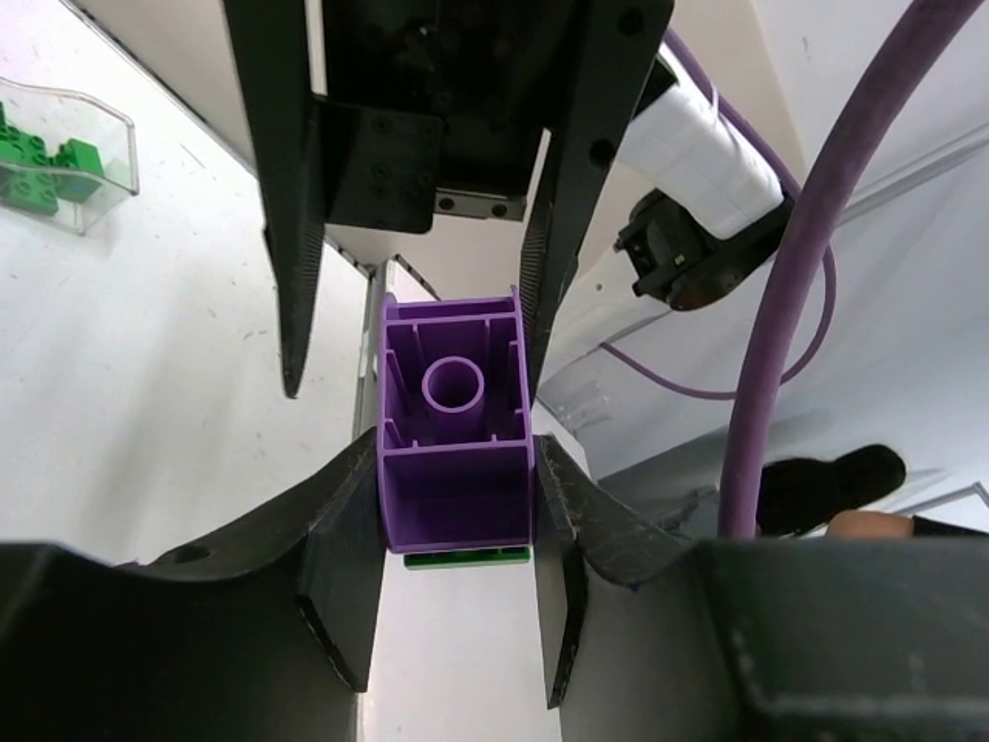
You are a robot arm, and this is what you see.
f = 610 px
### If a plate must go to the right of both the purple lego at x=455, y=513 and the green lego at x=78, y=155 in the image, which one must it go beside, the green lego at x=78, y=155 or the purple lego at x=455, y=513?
The purple lego.

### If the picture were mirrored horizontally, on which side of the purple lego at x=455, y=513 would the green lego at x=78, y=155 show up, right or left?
Right.

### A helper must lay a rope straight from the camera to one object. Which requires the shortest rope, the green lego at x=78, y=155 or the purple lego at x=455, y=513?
The purple lego.

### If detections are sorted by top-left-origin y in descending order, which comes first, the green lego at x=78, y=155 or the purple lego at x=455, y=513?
The purple lego.

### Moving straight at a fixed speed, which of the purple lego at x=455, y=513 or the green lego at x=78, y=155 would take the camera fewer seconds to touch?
The purple lego.

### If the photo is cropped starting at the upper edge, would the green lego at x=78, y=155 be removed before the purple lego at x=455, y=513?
Yes.

